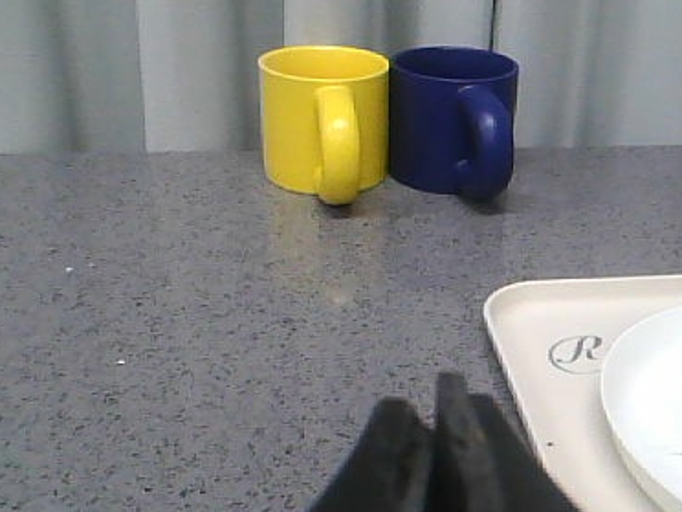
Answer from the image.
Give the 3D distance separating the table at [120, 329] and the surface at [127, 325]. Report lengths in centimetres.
0.5 cm or so.
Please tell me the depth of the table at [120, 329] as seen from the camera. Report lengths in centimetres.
It's roughly 46.5 cm from the lens.
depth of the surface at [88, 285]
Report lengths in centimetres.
Somewhere near 50.7 cm.
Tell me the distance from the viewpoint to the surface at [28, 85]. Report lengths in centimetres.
It's roughly 67.3 cm from the lens.
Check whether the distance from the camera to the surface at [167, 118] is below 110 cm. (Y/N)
Y
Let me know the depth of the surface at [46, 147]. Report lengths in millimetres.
Depth: 697 mm.
